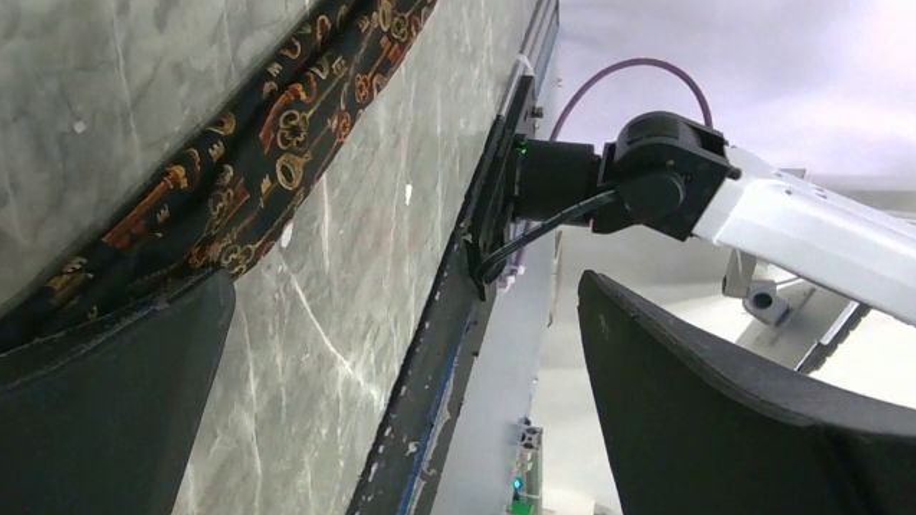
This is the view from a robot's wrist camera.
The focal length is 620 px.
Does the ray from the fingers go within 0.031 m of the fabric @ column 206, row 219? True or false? False.
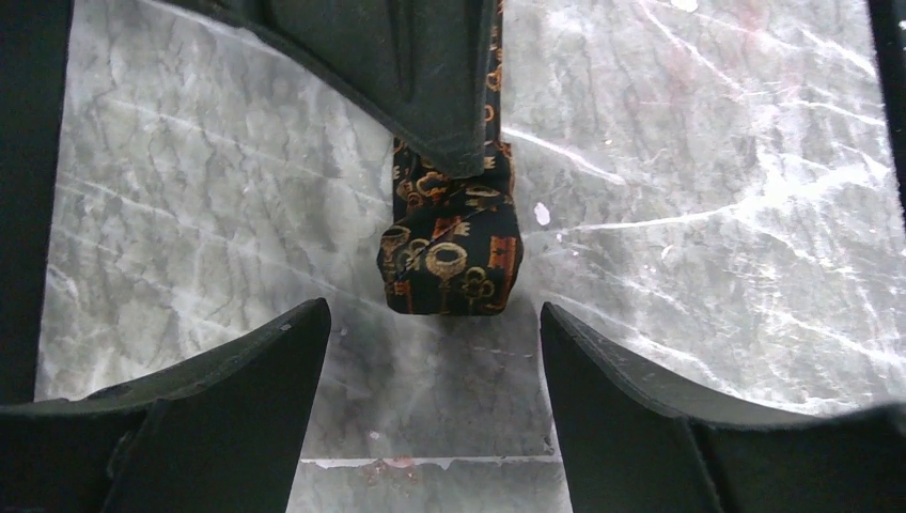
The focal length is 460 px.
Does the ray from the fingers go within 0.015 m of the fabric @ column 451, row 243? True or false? False.
